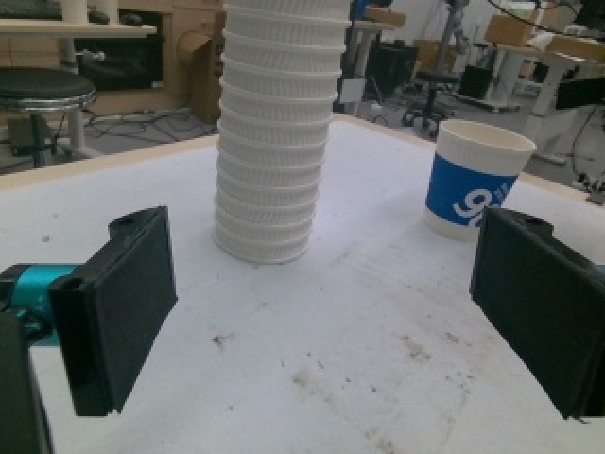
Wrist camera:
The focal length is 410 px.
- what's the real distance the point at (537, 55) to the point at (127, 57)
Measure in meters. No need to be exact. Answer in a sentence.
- The distance separating the point at (537, 55) and the point at (127, 57) is roughly 2.43 m.
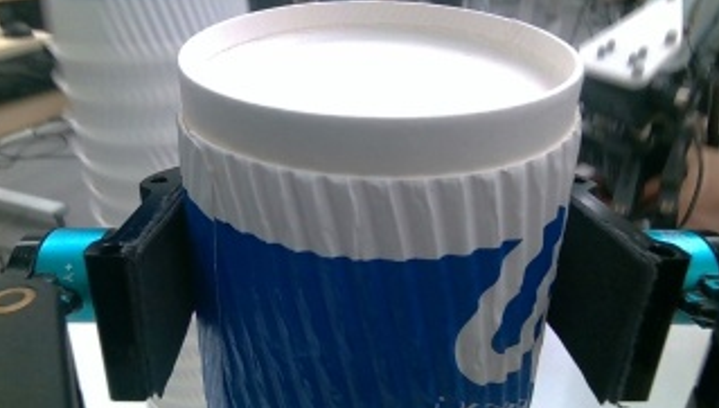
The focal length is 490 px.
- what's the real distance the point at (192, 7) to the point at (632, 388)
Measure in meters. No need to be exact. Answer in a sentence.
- The distance separating the point at (192, 7) and the point at (632, 388) is roughly 0.17 m.
